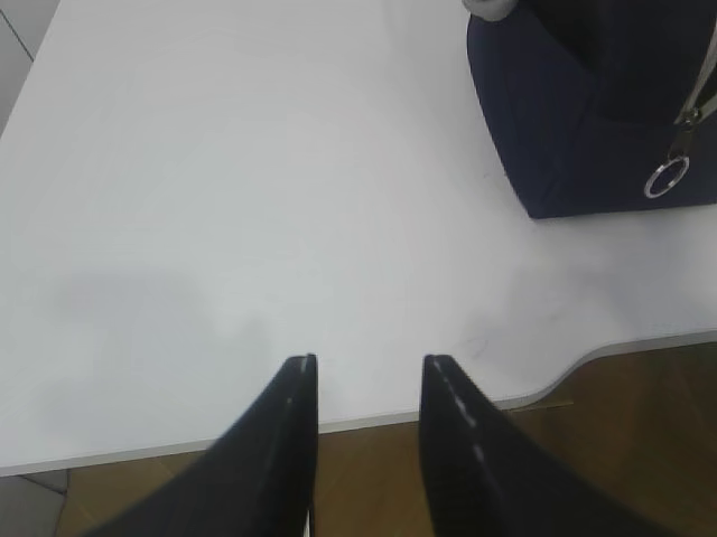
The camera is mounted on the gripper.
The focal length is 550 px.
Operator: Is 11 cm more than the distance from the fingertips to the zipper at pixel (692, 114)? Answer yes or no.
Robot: No
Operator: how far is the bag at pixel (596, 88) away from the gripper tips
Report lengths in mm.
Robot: 240 mm
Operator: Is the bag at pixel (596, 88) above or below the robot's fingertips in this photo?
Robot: Above
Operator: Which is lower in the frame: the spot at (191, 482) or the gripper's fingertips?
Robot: The spot at (191, 482)
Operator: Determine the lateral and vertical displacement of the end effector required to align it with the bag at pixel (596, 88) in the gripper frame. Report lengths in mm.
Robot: 121 mm to the right, 47 mm up
